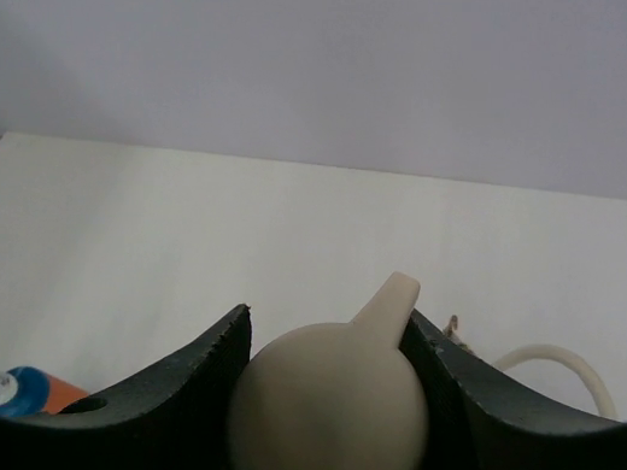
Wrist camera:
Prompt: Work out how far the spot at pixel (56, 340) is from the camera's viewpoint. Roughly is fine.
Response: I'd say 62 cm.

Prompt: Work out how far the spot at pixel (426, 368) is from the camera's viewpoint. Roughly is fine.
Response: I'd say 10 cm.

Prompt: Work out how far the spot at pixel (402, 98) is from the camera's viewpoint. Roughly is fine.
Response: I'd say 58 cm.

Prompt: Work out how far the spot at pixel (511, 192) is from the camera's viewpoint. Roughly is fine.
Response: I'd say 66 cm.

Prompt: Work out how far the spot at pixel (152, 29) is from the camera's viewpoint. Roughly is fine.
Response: I'd say 59 cm.

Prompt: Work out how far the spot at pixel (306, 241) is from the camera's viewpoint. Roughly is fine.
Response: I'd say 66 cm.

